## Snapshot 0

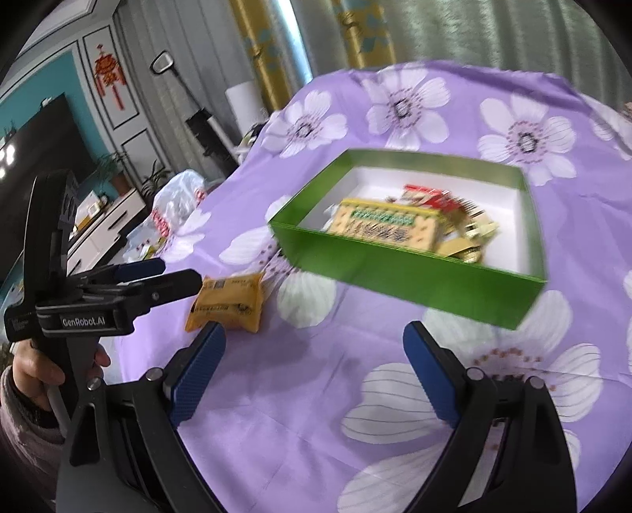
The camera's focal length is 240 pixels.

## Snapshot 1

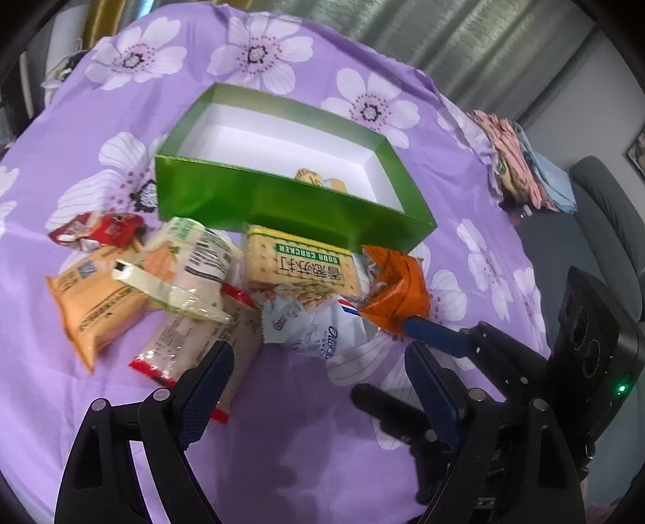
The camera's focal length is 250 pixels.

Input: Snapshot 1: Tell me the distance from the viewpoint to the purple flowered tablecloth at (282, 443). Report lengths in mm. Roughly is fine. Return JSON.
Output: {"value_mm": 136}
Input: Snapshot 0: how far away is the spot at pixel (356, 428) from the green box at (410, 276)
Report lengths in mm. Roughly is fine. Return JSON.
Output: {"value_mm": 132}
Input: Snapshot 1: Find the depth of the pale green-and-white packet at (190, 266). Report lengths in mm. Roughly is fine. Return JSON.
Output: {"value_mm": 142}
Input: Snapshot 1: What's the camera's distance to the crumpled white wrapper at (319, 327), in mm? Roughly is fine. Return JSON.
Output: {"value_mm": 145}
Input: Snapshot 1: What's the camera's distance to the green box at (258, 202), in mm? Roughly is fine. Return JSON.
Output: {"value_mm": 187}
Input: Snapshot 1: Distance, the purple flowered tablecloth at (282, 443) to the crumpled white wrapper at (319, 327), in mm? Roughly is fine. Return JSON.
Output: {"value_mm": 85}
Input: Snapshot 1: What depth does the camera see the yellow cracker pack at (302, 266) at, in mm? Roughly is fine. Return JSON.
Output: {"value_mm": 200}
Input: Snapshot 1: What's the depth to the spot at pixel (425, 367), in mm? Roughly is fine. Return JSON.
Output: {"value_mm": 88}
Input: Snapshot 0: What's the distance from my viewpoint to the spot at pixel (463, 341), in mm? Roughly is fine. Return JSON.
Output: {"value_mm": 174}
